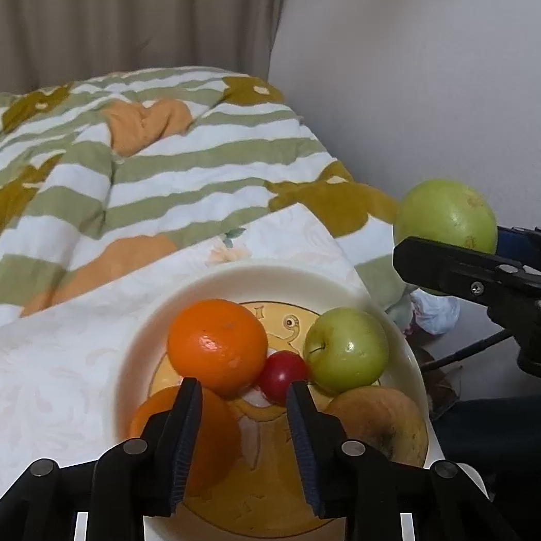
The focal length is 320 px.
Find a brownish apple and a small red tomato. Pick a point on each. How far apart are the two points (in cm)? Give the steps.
Brownish apple: at (382, 430), depth ≈ 13.5 cm
Small red tomato: at (282, 372), depth ≈ 18.4 cm
Offset in the image plane ≈ 4.9 cm
Depth offset = 18.4 − 13.5 = 4.9 cm
Total distance = √(offset in the image plane² + depth offset²) = √(4.9² + 4.9²) = 6.9 cm
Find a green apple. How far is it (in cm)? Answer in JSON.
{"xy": [347, 350], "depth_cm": 17.6}
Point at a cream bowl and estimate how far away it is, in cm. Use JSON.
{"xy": [196, 537], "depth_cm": 13.7}
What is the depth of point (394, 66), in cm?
53.4
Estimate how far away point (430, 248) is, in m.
0.101
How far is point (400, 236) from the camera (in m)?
0.125
